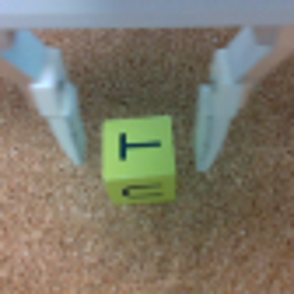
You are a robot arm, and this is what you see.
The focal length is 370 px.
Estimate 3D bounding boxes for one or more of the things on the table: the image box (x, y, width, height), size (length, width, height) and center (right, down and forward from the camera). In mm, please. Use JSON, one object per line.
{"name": "yellow-green letter cube", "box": [102, 116, 73, 87], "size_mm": [35, 34, 35], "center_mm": [-4, 9, 195]}

